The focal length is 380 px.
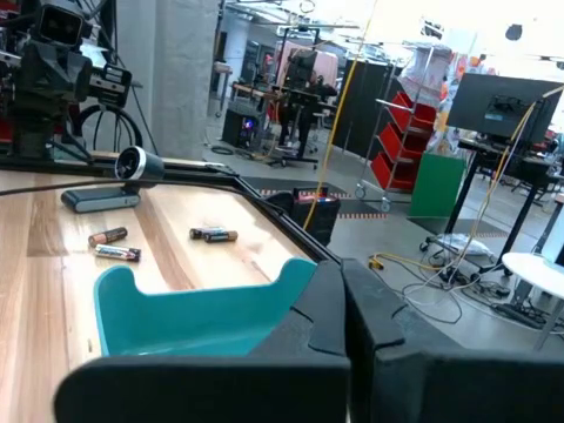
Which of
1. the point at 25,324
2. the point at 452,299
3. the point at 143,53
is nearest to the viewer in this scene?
the point at 25,324

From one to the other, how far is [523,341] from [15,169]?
2761 mm

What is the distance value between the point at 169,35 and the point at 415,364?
8.318 ft

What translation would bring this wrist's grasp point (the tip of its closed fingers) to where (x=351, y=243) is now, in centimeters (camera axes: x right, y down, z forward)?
(58.6, 25.7, 311.6)

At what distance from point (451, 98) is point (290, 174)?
2089 millimetres

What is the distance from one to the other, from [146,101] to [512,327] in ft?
9.156

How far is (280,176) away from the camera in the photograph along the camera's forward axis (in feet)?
15.389

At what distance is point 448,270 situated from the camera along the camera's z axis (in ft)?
10.049

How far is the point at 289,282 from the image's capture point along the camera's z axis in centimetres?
37.7

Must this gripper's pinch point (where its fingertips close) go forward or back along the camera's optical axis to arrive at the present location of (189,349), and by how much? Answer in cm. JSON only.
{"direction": "forward", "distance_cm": 22.5}

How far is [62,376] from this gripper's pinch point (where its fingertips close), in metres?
0.267

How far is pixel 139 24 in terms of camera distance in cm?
210.6

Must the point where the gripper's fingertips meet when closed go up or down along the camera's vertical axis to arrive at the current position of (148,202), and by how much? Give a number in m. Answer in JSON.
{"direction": "up", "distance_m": 0.034}

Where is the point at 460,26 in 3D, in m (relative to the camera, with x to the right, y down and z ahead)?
(2.210, -2.298, 4.605)

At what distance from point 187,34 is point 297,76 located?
10.120 feet

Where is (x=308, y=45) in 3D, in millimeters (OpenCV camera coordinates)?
(387, -2408, 5479)

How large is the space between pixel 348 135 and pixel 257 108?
1.387 meters

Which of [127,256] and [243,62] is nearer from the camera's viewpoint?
[127,256]

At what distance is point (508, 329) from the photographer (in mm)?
2443

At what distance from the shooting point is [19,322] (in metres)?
0.323

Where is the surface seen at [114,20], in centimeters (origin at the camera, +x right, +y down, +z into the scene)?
(-58.2, -66.5, 133.3)

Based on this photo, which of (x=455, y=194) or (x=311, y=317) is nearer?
(x=311, y=317)

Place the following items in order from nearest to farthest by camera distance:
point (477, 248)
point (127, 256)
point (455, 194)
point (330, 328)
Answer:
point (330, 328), point (127, 256), point (477, 248), point (455, 194)

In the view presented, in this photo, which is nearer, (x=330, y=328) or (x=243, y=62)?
(x=330, y=328)

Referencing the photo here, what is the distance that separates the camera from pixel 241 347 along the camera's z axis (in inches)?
13.94

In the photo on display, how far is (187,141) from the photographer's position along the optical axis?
261.0cm

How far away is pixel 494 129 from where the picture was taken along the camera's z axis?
2.880 m
